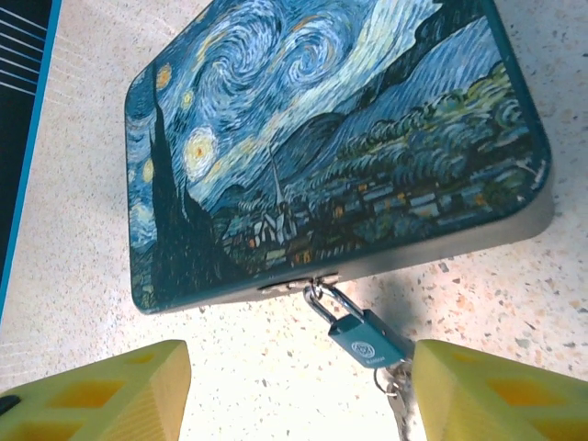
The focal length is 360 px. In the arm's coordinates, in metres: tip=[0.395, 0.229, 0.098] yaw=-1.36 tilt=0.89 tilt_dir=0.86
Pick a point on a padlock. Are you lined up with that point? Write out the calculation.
Padlock: pixel (367, 341)
Going straight down, the gripper lands at: (400, 335)
Offset right in the picture ≈ -0.013 m
Offset up in the picture ≈ -0.002 m
Picture right, in the arm's axes = (cos(yaw), sin(yaw)) = (cos(-1.36), sin(-1.36)) = (0.209, -0.978)
Picture up, in the arm's axes = (-sin(yaw), cos(yaw)) = (0.978, 0.209)
Move = offset right · picture right + offset up · picture up = -0.013 · (0.209, -0.978) + (-0.002) · (0.978, 0.209) = (-0.005, 0.012) m
New position = tip + move = (0.395, 0.229) + (-0.005, 0.012) = (0.390, 0.241) m
Length of the move = √((-0.005)² + 0.012²) = 0.013 m
Lined up (within 0.02 m)? 0.013 < 0.02, so yes
